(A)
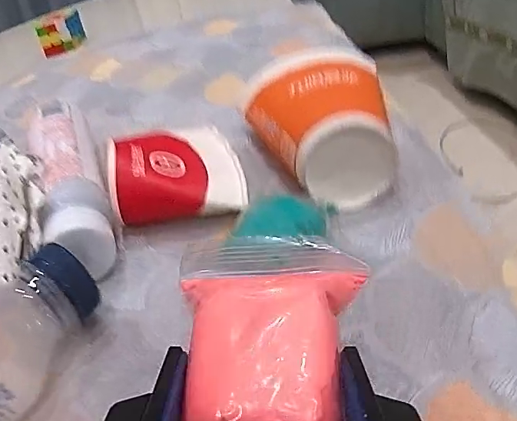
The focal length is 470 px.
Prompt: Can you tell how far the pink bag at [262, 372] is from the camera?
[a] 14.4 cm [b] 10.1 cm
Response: [b] 10.1 cm

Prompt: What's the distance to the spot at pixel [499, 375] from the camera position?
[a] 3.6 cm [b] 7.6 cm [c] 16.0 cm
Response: [c] 16.0 cm

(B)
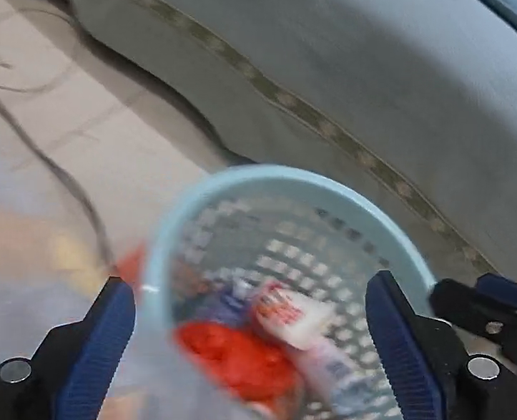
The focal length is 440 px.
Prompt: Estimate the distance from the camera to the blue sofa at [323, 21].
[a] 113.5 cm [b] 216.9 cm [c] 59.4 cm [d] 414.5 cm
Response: [c] 59.4 cm

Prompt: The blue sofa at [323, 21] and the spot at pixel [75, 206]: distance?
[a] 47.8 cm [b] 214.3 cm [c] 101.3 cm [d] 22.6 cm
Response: [a] 47.8 cm

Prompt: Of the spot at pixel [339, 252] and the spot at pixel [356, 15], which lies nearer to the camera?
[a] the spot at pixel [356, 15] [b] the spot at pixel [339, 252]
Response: [b] the spot at pixel [339, 252]

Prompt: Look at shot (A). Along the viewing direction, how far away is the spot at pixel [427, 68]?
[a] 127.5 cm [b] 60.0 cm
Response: [a] 127.5 cm

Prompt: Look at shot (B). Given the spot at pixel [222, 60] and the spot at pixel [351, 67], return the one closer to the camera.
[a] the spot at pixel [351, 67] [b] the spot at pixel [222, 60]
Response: [a] the spot at pixel [351, 67]

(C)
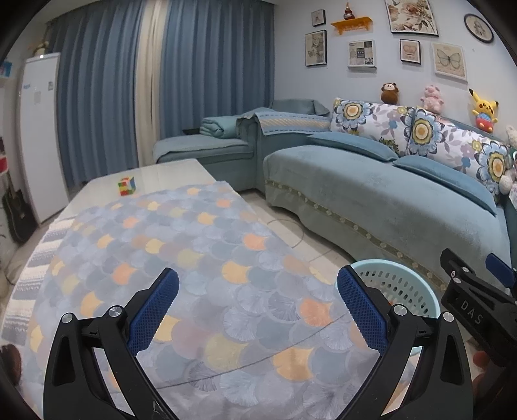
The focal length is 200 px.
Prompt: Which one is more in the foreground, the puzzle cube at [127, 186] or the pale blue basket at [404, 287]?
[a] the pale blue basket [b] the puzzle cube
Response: [a] the pale blue basket

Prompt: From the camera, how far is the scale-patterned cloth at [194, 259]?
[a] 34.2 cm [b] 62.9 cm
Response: [a] 34.2 cm

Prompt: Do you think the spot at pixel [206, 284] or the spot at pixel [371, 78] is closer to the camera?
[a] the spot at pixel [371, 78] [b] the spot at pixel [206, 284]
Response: [b] the spot at pixel [206, 284]

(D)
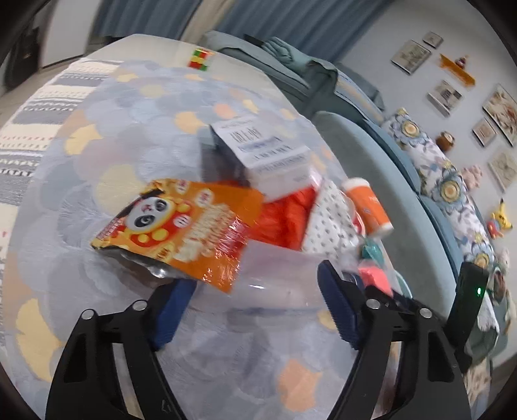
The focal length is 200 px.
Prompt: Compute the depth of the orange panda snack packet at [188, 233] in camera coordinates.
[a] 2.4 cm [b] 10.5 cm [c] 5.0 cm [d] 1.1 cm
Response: [b] 10.5 cm

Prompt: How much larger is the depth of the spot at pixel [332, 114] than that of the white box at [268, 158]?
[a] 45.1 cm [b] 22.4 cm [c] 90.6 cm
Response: [c] 90.6 cm

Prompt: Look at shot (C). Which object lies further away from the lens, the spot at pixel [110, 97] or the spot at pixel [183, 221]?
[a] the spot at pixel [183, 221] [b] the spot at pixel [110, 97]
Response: [b] the spot at pixel [110, 97]

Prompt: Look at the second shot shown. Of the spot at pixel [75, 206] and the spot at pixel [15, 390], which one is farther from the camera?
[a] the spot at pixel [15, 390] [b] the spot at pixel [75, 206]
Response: [b] the spot at pixel [75, 206]

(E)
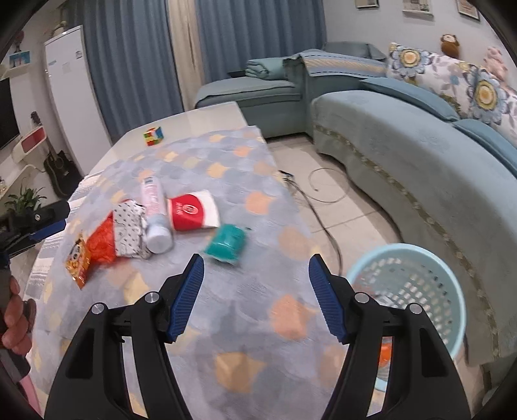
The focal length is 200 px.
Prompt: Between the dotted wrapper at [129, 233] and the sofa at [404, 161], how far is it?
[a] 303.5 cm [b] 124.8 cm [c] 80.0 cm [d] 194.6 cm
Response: [c] 80.0 cm

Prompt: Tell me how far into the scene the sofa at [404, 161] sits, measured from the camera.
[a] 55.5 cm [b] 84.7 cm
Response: [a] 55.5 cm

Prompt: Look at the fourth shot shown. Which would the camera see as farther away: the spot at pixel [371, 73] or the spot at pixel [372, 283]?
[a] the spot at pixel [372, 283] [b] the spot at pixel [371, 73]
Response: [b] the spot at pixel [371, 73]

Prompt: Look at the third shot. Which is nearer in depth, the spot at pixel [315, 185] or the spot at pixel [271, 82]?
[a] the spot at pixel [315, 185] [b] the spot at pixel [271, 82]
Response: [a] the spot at pixel [315, 185]

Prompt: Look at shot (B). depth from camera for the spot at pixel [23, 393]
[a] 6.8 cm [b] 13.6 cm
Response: [a] 6.8 cm

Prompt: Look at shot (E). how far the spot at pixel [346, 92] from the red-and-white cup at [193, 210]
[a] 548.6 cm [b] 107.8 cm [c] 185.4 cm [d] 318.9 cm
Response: [b] 107.8 cm

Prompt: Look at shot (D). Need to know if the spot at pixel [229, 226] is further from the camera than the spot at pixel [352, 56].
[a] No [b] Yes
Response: [a] No

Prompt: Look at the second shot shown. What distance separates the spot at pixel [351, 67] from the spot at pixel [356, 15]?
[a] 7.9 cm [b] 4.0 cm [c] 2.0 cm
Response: [a] 7.9 cm

